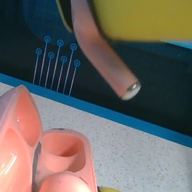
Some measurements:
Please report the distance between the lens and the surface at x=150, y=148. 0.601 m.
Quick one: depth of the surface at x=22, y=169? 0.071 m.
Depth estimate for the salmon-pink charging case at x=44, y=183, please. 0.068 m.
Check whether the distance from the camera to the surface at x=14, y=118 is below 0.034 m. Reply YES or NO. NO.
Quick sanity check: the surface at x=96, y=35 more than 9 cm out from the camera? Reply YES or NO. NO.
